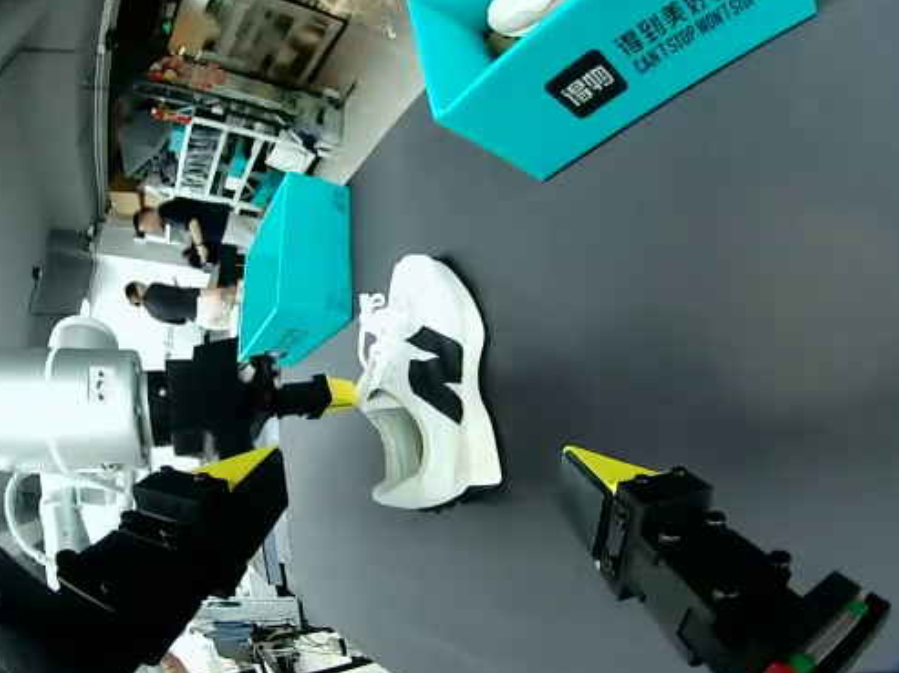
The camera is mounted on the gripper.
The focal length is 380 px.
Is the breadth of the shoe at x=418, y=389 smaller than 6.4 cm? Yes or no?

No.

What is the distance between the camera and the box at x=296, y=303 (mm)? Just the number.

620

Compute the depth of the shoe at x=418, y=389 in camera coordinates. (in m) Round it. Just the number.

0.36

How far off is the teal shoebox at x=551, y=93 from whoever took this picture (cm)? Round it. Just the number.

26

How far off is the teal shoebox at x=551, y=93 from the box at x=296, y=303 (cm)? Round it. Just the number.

51

